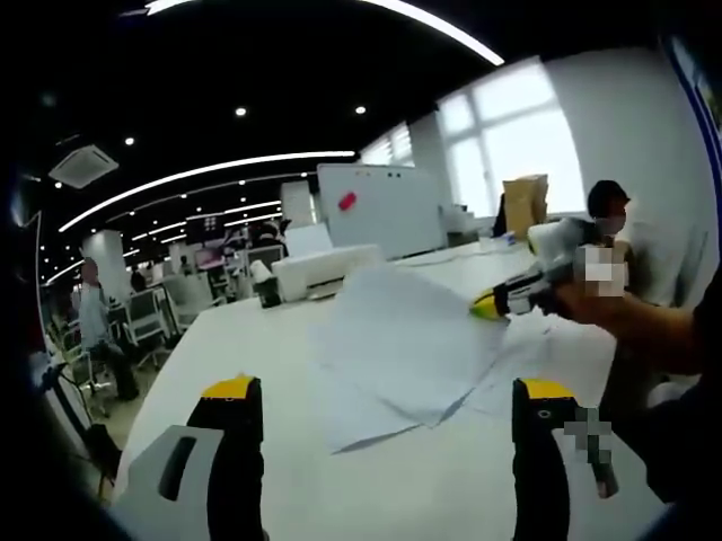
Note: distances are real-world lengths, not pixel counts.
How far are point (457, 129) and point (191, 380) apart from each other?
3.316m

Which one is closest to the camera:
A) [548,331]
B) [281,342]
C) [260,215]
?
[548,331]

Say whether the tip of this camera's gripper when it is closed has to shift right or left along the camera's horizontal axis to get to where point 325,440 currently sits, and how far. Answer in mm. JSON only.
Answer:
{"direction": "left", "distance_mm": 58}

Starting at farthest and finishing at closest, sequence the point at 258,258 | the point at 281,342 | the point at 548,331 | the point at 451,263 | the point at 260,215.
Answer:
the point at 260,215
the point at 258,258
the point at 451,263
the point at 281,342
the point at 548,331

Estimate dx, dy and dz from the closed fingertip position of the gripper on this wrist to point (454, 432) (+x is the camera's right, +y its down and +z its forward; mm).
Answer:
(75, 112, 69)

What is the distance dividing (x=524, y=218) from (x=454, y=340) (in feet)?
4.709

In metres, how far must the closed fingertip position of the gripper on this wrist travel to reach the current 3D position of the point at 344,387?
0.216

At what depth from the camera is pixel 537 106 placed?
160.1 centimetres

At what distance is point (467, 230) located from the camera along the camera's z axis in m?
2.430

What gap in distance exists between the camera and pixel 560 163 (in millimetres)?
1646

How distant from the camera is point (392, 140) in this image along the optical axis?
12.039 feet

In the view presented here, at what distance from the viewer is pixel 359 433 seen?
0.697ft

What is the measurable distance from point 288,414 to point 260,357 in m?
0.201

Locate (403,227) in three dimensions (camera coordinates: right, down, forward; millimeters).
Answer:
(132, -281, 1465)

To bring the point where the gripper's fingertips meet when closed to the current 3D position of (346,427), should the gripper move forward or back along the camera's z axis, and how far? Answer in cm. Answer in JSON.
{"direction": "forward", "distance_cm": 9.9}

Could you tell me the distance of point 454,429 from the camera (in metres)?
0.197

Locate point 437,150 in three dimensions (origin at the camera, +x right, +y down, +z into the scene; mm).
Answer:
(761, -1682, 2931)

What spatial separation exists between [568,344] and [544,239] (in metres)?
0.181

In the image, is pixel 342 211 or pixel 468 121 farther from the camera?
pixel 468 121

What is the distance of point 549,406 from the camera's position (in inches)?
2.56

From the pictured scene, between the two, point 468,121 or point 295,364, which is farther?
point 468,121

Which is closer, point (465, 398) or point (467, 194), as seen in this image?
point (465, 398)

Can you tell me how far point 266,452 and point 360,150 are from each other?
509.9 centimetres

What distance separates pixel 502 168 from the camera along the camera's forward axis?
222.4cm

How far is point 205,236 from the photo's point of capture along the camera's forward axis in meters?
2.383

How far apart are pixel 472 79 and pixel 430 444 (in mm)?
3381

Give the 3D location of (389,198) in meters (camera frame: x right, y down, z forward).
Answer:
(0.047, -0.444, 1.400)
